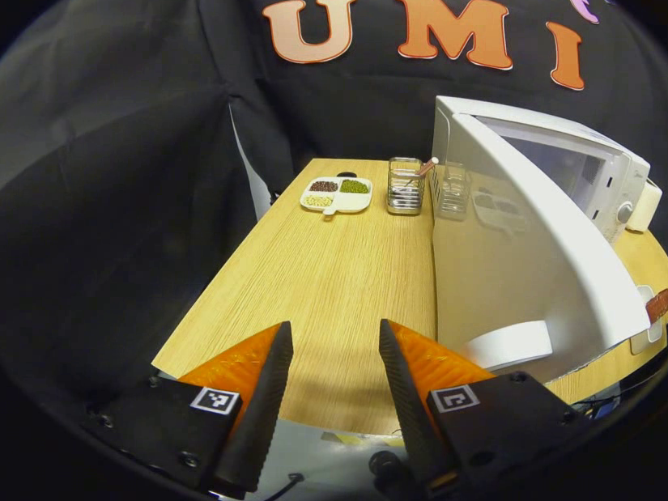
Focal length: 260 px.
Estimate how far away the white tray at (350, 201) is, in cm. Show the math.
Actual size ≈ 16.0 cm
Edge pixels: (301, 196), (371, 196)
Apparent size = 371 - 301 = 70 px
Distance from the camera = focal length × actual size / apparent size = 260 × 16.0 / 70 = 59.4 cm
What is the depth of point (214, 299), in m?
0.34
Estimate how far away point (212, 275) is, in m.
0.91
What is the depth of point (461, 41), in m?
0.53
